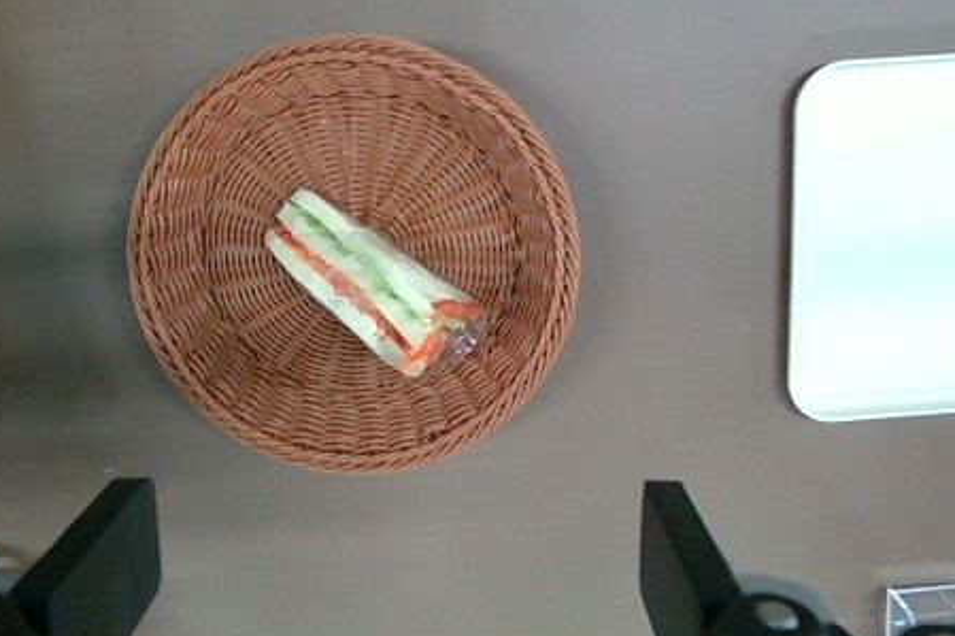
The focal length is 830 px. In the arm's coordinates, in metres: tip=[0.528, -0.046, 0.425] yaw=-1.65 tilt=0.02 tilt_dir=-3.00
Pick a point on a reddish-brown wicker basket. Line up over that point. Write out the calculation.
Reddish-brown wicker basket: at (379, 122)
Spot straight below the gripper: (443, 193)
Gap right in the picture: about -0.042 m
Gap up in the picture: about 0.049 m
Picture right, in the arm's axes = (cos(yaw), sin(yaw)) = (cos(-1.65), sin(-1.65)) = (-0.079, -0.997)
Picture up, in the arm's axes = (-sin(yaw), cos(yaw)) = (0.997, -0.079)
Move = gap right * picture right + gap up * picture up = -0.042 * (-0.079, -0.997) + 0.049 * (0.997, -0.079) = (0.052, 0.038) m
New position = tip + move = (0.528, -0.046) + (0.052, 0.038) = (0.580, -0.008) m
Length of the move = sqrt(0.052^2 + 0.038^2) = 0.064 m
Lined up already (within 0.02 m)? 0.064 >= 0.02, so no
